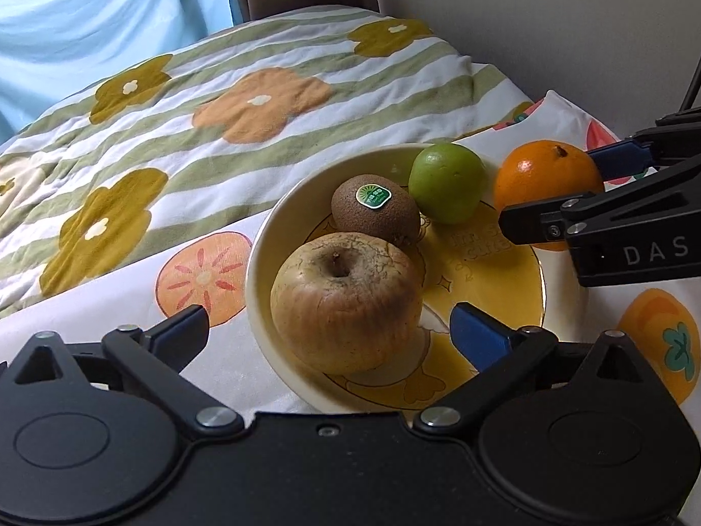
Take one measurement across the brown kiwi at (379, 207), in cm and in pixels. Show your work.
Actual size ~ 5.8 cm
Opposite edges: (333, 195), (420, 219)
Size in the image = sqrt((420 - 333)**2 + (219 - 195)**2) = 90 px
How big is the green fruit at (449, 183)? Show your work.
Actual size ~ 4.9 cm
Opposite edges: (411, 167), (481, 197)
Size in the image = sqrt((481 - 411)**2 + (197 - 167)**2) = 76 px
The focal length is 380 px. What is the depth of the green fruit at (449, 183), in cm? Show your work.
Depth = focal length * actual size / size in the image = 380 * 4.9 / 76 = 24.5 cm
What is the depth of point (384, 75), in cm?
75.8
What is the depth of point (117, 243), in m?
0.535
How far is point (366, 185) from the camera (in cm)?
23.7
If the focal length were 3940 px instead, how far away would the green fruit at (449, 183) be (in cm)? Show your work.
Depth = focal length * actual size / size in the image = 3940 * 4.9 / 76 = 254.0 cm
